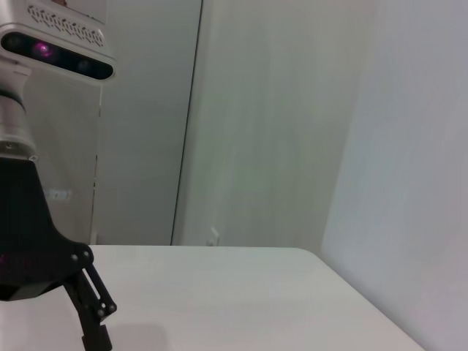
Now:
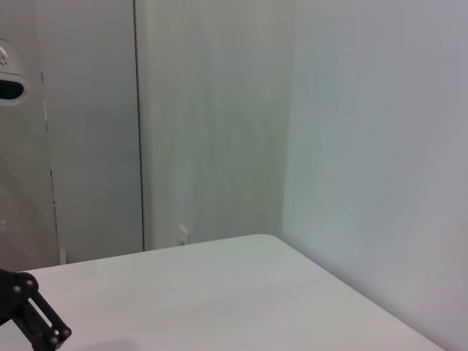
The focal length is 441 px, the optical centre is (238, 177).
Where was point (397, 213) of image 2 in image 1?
[447, 248]
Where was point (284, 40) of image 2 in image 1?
[350, 59]
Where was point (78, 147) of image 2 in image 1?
[126, 135]
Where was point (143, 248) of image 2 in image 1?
[171, 243]
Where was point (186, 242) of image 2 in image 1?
[214, 244]
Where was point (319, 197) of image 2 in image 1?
[364, 219]
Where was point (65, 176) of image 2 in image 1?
[109, 161]
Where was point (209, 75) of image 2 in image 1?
[265, 83]
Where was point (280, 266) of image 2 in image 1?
[313, 283]
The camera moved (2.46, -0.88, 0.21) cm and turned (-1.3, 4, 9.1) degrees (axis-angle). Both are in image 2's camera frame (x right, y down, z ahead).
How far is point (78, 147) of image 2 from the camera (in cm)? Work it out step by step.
Same point in image 1: (126, 135)
Lens distortion: small
Corrected for the turn = (126, 135) rotated by (1.3, -4, -9.1) degrees = (86, 145)
Parallax in x = 86 − 78 = 8 px, too small to triangulate
Depth by eye ≈ 147.6 cm
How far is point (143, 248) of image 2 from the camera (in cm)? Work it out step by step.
Same point in image 1: (171, 243)
Lens distortion: small
Corrected for the turn = (171, 243) rotated by (1.3, -4, -9.1) degrees = (150, 246)
Parallax in x = 150 − 143 = 7 px, too small to triangulate
Depth by eye ≈ 167.8 cm
